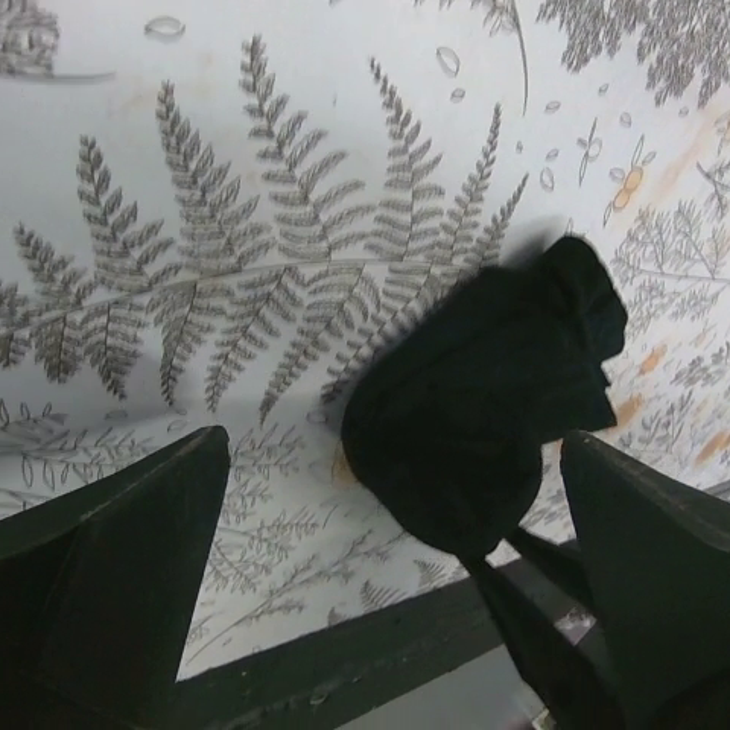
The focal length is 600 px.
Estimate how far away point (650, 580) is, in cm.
9.7
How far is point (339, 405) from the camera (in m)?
0.194
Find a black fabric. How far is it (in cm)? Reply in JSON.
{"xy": [449, 422], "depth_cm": 18.5}
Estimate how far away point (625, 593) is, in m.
0.107
